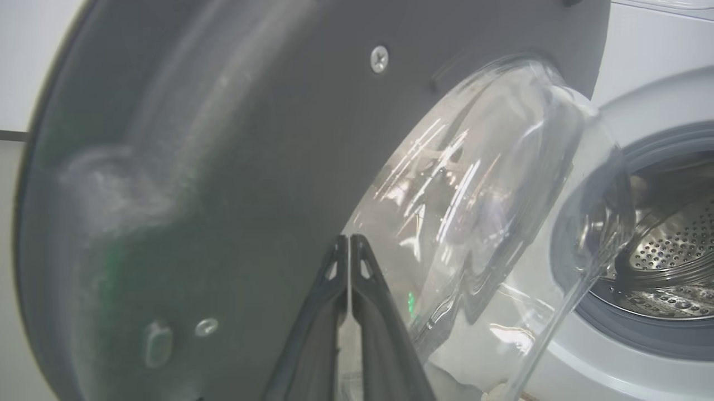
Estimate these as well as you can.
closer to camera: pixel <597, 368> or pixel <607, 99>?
Pixel <607, 99>
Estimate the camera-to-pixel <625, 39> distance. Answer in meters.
0.285 m
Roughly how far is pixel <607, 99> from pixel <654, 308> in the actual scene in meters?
0.307 m
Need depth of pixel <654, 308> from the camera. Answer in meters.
0.370 m
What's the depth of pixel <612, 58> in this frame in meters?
0.297 m
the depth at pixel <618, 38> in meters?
0.287 m
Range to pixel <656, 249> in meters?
0.363 m
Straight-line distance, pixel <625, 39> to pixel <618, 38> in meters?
0.007 m
